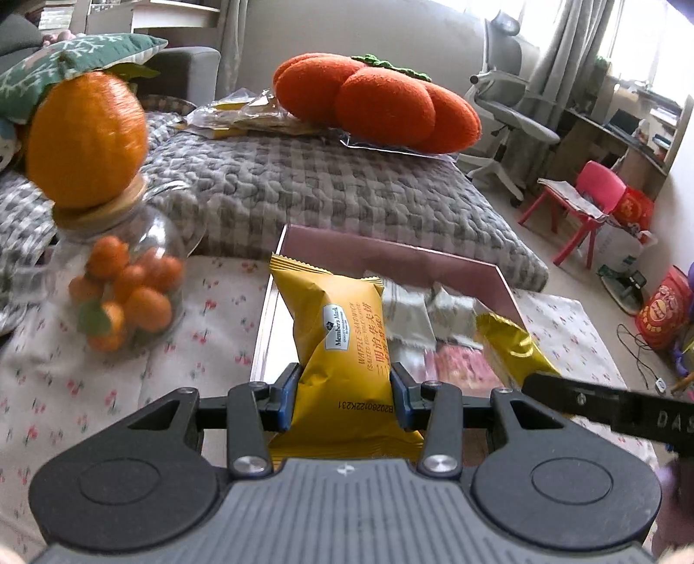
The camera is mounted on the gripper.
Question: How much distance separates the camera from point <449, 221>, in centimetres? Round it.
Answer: 38 cm

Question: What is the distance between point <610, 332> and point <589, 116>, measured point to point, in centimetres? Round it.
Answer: 169 cm

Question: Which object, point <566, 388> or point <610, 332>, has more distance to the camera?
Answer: point <610, 332>

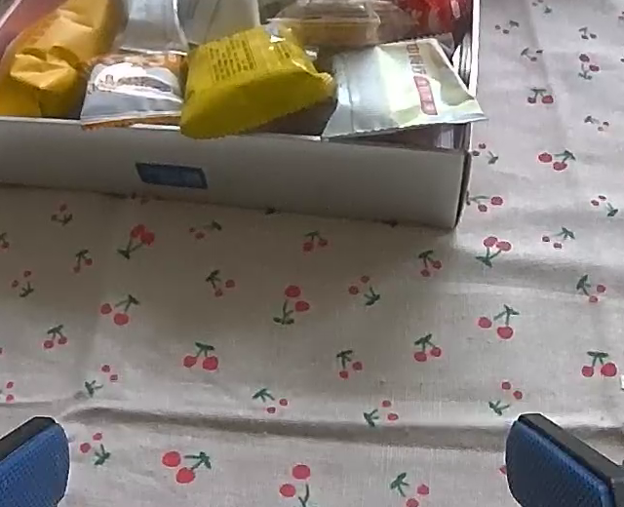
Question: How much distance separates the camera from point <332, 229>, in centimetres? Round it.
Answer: 31 cm

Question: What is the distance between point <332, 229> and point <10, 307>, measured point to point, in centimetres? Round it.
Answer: 15 cm

